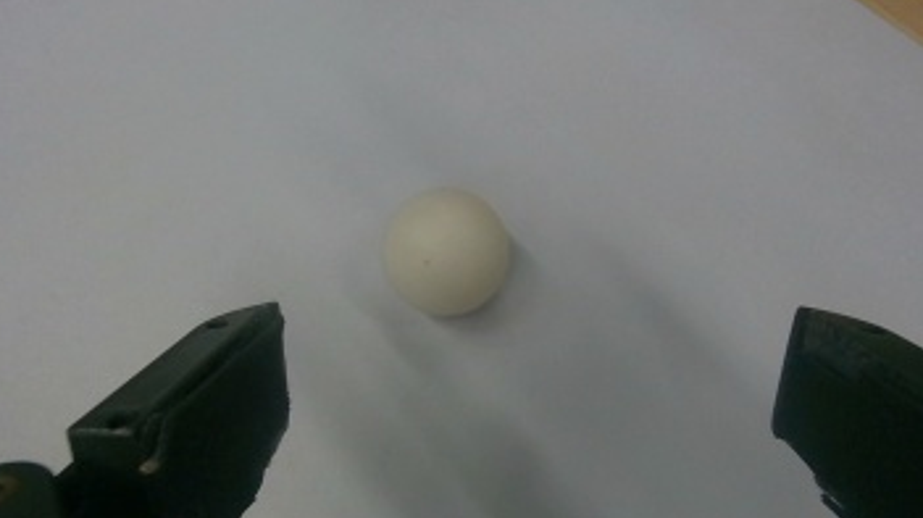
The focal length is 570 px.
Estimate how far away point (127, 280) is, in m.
0.192
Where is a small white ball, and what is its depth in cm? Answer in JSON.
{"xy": [448, 245], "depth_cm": 16.3}
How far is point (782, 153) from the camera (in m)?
0.229
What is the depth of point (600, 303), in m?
0.200
